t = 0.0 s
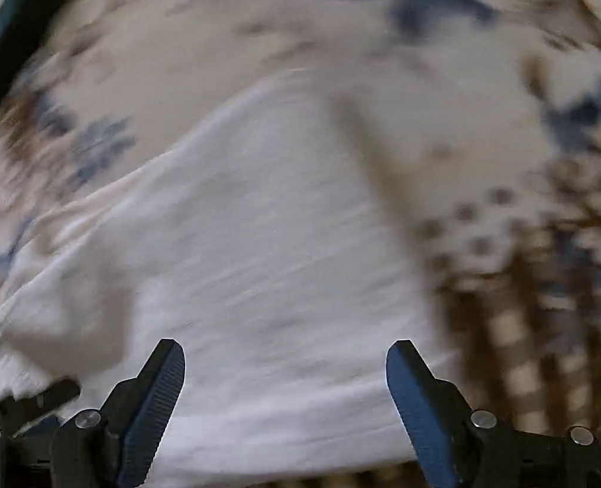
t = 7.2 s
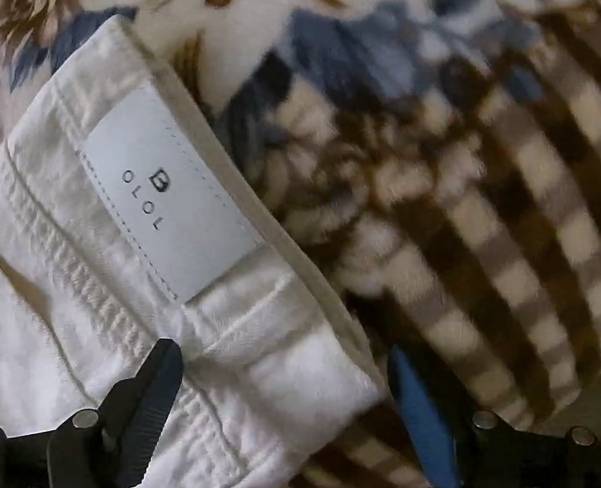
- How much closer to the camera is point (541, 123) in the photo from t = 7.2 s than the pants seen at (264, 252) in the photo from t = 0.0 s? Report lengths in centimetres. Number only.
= 7.4
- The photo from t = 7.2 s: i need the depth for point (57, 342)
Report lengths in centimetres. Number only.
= 14.8
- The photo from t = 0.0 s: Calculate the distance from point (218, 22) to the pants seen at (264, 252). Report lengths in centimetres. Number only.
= 17.5
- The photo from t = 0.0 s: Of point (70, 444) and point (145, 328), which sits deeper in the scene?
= point (145, 328)
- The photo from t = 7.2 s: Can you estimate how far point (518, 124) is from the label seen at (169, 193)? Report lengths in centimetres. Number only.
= 13.1
